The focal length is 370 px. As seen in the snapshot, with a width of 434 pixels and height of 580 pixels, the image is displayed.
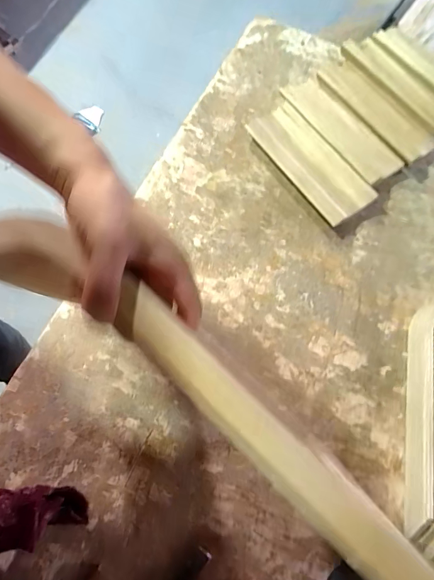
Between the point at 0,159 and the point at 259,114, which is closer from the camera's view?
the point at 259,114

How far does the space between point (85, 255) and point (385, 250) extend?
646 mm

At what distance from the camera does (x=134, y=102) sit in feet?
6.28

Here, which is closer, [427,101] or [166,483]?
[166,483]

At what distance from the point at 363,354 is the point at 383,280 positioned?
14.9 cm

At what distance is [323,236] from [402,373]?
0.896 ft

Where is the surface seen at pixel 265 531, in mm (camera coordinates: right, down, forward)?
(63, 363, 561)

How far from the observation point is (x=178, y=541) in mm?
529

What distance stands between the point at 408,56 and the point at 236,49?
1.176 feet

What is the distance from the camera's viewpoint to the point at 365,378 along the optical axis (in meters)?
0.67

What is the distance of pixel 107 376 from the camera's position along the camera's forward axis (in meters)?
0.59

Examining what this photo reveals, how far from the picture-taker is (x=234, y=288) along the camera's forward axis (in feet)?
2.26

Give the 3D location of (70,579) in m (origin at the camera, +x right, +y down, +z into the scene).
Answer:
(-0.213, 0.414, 0.482)

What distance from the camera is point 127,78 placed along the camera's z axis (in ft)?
6.28

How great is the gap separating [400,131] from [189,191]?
0.43 meters

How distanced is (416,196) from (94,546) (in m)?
0.85

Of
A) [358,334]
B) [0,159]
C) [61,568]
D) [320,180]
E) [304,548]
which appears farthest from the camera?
[0,159]

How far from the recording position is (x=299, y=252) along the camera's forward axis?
0.73 m

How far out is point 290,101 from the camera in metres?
0.81

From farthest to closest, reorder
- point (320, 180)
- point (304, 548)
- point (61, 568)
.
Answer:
point (320, 180)
point (304, 548)
point (61, 568)

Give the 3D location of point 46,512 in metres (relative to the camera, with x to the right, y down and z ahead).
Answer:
(-0.213, 0.276, 0.413)

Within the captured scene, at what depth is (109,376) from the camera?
1.935 ft
